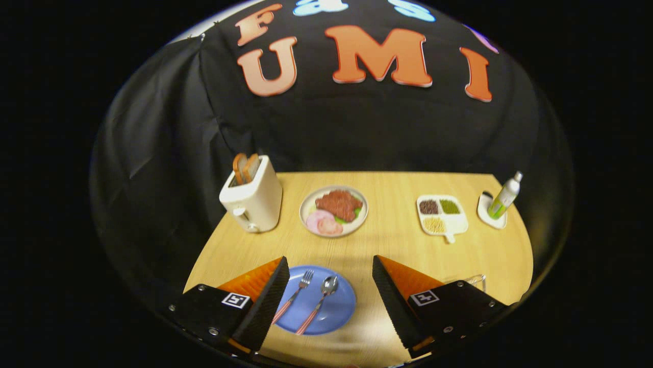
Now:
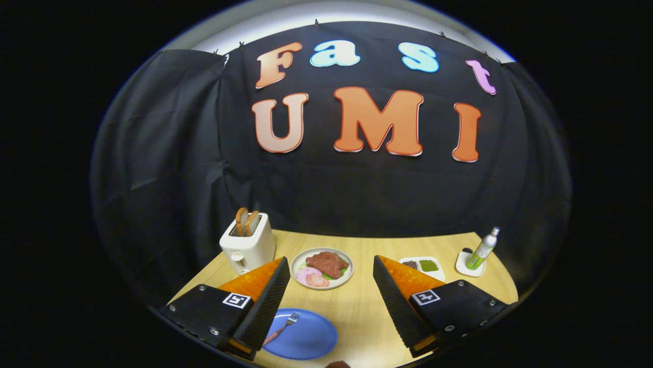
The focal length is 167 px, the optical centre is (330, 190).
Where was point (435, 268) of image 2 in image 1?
[457, 210]
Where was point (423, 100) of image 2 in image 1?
[426, 39]
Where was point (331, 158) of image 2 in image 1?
[332, 92]
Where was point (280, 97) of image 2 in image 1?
[265, 45]
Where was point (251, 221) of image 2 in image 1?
[250, 166]
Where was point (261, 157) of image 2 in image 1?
[256, 104]
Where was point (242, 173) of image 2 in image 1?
[239, 124]
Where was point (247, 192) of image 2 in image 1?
[247, 142]
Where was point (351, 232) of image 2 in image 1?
[362, 170]
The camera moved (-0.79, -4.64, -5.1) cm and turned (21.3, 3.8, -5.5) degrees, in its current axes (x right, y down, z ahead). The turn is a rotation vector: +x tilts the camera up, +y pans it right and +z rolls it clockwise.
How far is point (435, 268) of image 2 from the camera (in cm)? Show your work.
Same point in image 1: (457, 210)
Lens distortion: too large to triangulate
Estimated depth ≈ 41.8 cm
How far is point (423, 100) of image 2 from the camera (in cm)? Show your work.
Same point in image 1: (426, 39)
Lens distortion: too large to triangulate
Estimated depth ≈ 50.6 cm
